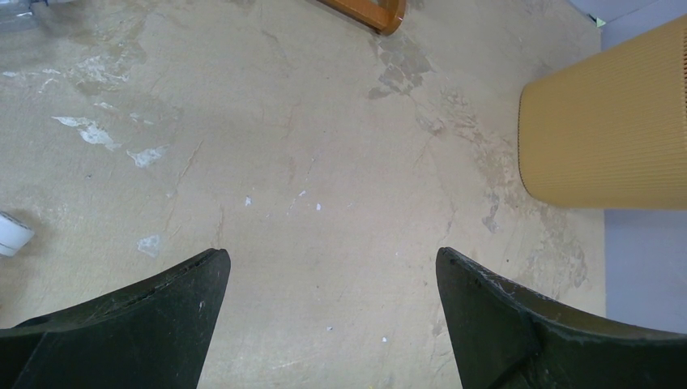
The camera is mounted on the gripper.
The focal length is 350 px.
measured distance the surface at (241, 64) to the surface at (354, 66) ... 5 in
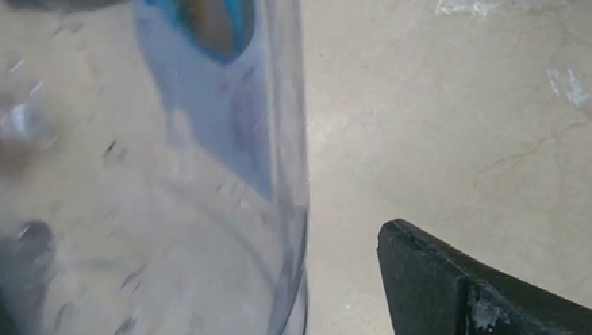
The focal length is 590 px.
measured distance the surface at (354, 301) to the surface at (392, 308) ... 8 in
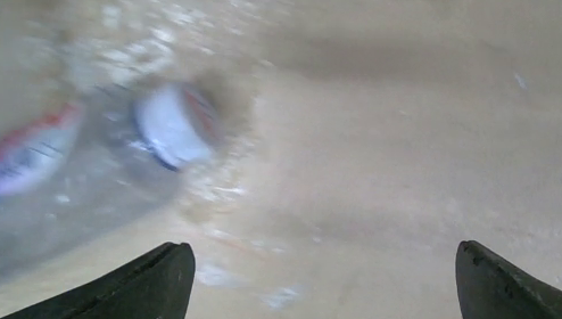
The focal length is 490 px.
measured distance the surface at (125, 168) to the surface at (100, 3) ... 3 in
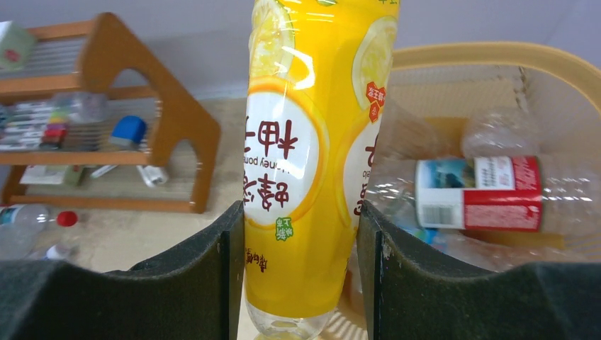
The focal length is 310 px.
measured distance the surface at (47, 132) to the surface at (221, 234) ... 23 in
